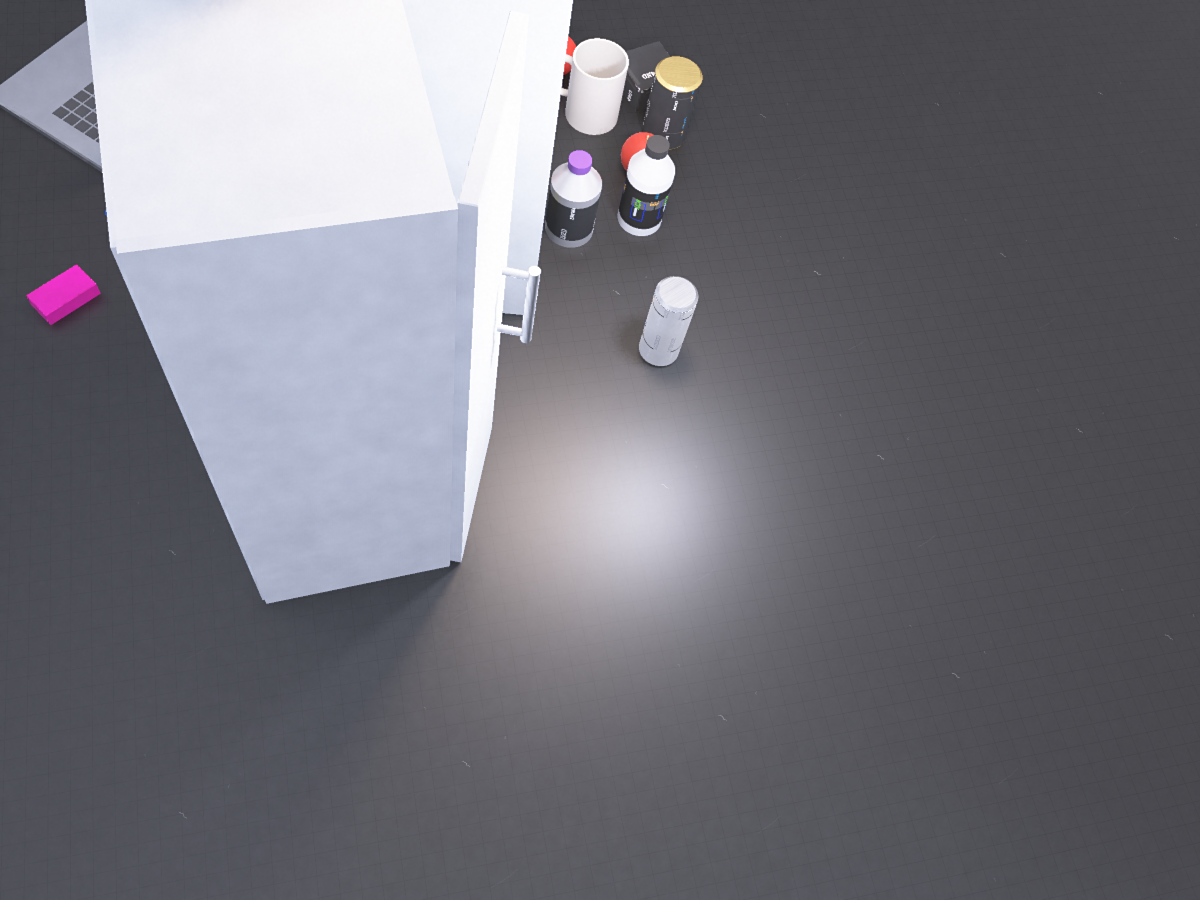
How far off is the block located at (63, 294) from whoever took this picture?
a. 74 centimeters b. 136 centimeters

b

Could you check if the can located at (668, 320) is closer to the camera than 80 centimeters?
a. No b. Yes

a

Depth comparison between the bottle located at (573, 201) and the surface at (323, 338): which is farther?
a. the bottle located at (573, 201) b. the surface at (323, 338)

a

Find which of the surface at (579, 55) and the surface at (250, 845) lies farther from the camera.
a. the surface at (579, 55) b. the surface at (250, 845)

a

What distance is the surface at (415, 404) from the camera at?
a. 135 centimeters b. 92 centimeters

b

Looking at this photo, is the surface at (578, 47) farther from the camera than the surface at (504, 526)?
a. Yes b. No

a

